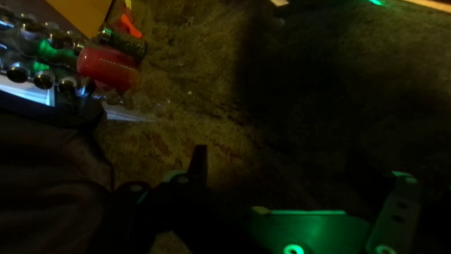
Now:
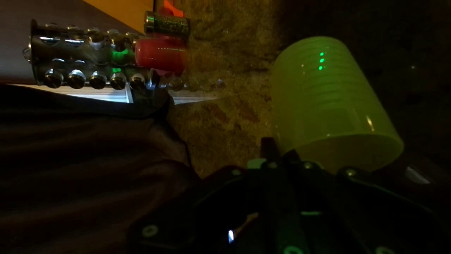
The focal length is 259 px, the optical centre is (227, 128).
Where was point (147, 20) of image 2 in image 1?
[103, 31]
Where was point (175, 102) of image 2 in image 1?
[107, 117]
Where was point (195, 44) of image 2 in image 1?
[148, 69]
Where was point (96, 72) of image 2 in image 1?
[18, 63]
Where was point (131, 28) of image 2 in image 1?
[75, 28]
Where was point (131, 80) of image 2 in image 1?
[61, 82]
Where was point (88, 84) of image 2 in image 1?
[4, 73]
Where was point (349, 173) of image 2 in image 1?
on the gripper
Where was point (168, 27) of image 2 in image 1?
[124, 45]
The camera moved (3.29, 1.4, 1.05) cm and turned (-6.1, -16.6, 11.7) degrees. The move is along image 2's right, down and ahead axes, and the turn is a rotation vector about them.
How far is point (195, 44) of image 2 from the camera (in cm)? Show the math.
In image 1: (148, 69)
Lens distortion: small
With the camera's turn undone = (148, 69) rotated by (6.1, 16.6, -11.7) degrees = (211, 53)
Disparity in x = 211 - 195 = 16 px
Pixels from centre = 211 - 227 = -16 px
Depth = (focal length * move right - pixels from centre * move ahead) / disparity = (259 * 3.29 - (-16) * 1.05) / 16 = (852.11 - (-16.8)) / 16 = 868.91 / 16 = 54.3 cm
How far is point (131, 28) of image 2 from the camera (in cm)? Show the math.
In image 1: (75, 28)
Lens distortion: small
With the camera's turn undone = (75, 28) rotated by (6.1, 16.6, -11.7) degrees = (142, 33)
Disparity in x = 142 - 131 = 11 px
Pixels from centre = 142 - 227 = -85 px
Depth = (focal length * move right - pixels from centre * move ahead) / disparity = (259 * 3.29 - (-85) * 1.05) / 11 = (852.11 - (-89.25)) / 11 = 941.36 / 11 = 85.6 cm
